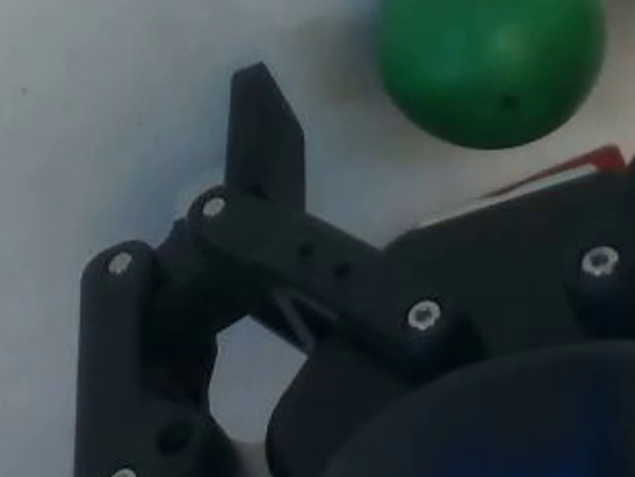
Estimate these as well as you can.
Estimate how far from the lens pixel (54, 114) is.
27.4cm.
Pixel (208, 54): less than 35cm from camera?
Yes.
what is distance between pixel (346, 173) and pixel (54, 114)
6.7cm.
